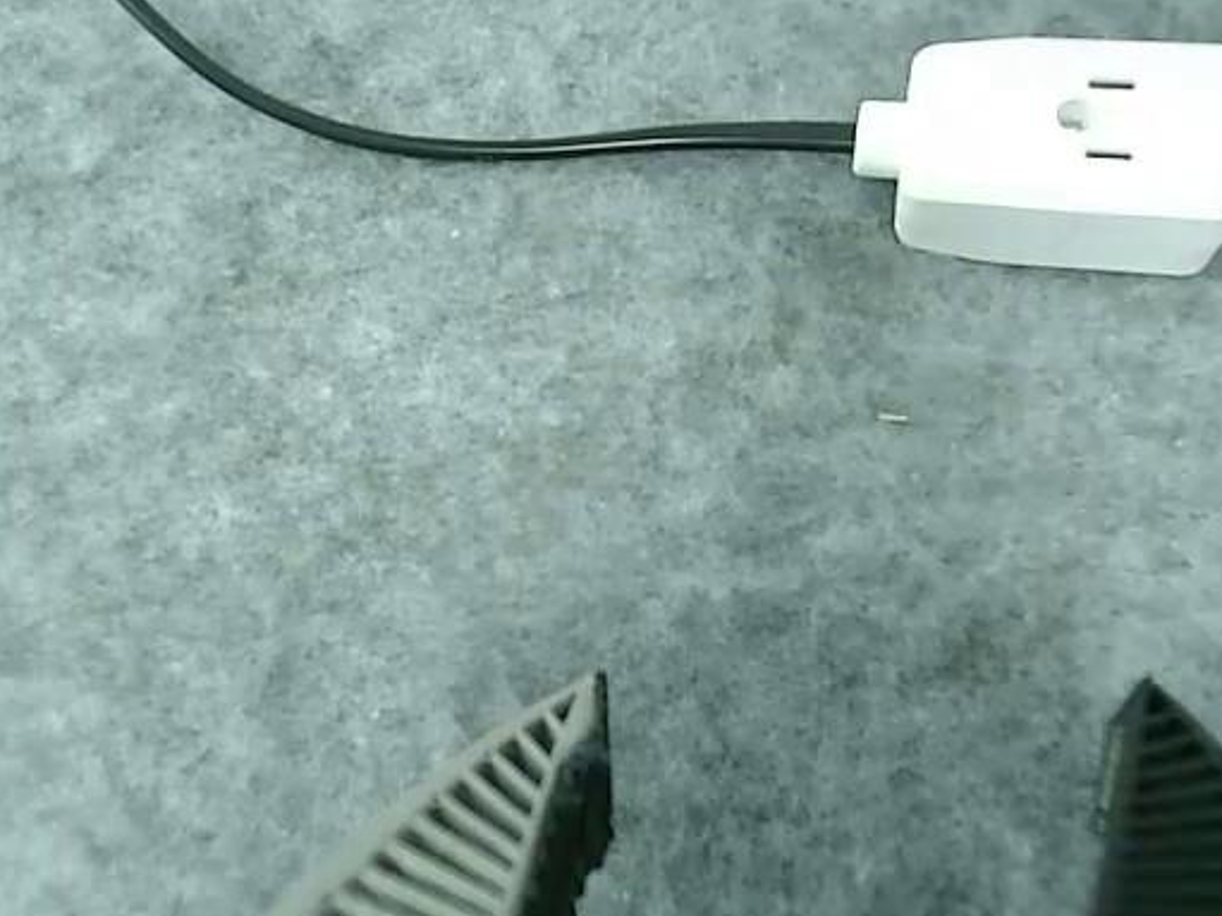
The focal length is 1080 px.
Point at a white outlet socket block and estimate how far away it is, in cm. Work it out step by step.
Position in the image: (1070, 154)
Opposite edges: (1049, 267), (1056, 40)
Size in pixels = √((1056 - 1049)² + (267 - 40)²) = 227 px
True size ≈ 3.3 cm
Depth = focal length × true size / size in pixels = 1080 × 3.3 / 227 = 15.7 cm
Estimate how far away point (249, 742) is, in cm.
15.3
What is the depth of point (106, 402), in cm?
16.7
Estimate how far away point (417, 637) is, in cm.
15.6
